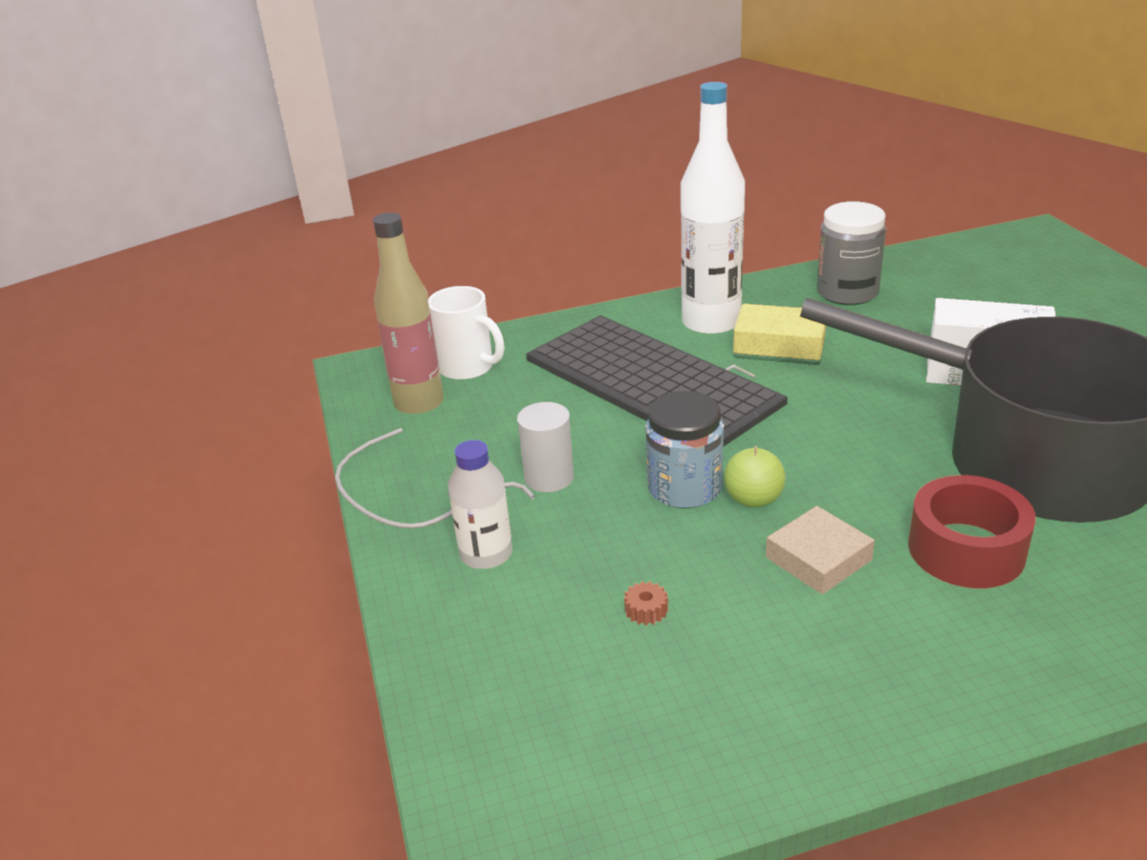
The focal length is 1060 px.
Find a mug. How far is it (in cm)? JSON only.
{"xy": [464, 333], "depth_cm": 125.8}
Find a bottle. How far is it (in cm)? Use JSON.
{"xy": [404, 323], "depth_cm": 116.7}
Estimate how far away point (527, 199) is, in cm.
339.7
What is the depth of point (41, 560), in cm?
203.8
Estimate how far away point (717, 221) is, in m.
1.261
